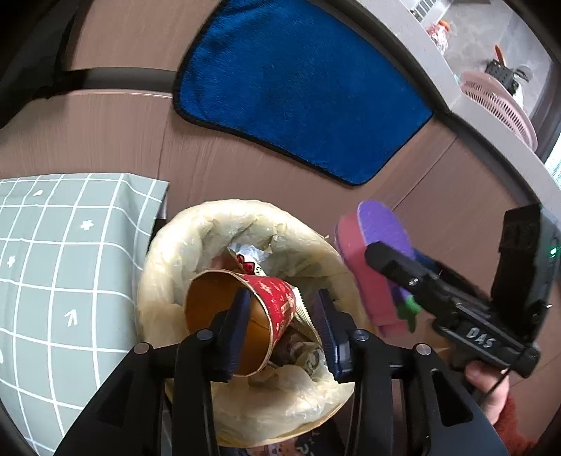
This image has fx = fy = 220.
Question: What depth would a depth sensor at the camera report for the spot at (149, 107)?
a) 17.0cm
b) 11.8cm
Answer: a) 17.0cm

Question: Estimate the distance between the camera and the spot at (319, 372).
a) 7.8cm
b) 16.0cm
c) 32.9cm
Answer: b) 16.0cm

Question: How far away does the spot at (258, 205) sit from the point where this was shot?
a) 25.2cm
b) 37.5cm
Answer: a) 25.2cm

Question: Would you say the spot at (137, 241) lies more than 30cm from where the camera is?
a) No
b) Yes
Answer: a) No

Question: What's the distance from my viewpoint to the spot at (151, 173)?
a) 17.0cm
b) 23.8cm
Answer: b) 23.8cm

